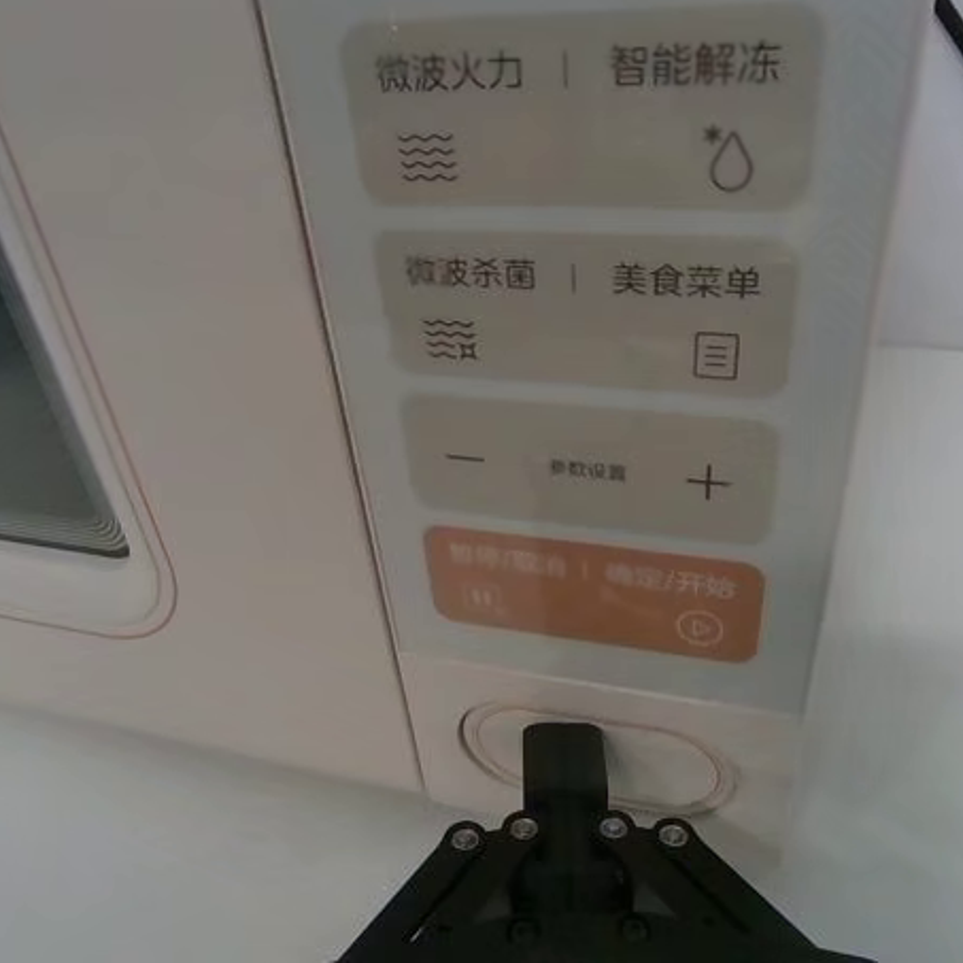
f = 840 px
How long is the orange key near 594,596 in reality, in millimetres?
58 mm
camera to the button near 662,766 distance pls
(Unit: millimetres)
169 mm
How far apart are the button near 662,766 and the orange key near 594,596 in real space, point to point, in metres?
0.048 m
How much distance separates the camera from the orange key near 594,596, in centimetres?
14.5 cm
